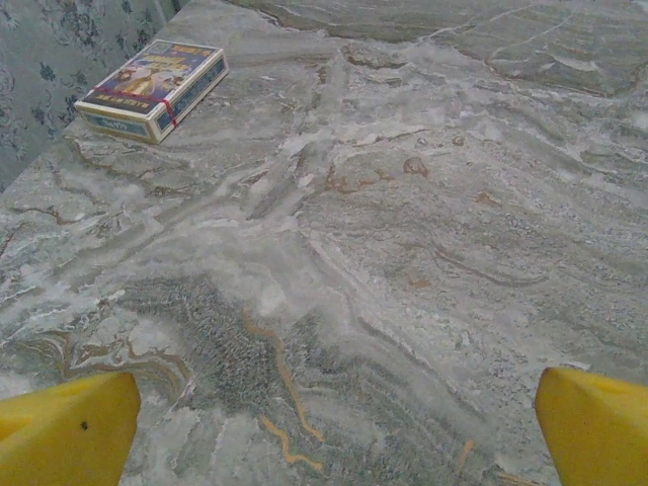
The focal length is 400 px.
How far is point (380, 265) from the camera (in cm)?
18.3
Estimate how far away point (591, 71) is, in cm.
26.5
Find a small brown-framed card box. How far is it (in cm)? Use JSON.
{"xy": [152, 88], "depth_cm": 25.9}
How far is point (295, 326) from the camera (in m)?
0.167
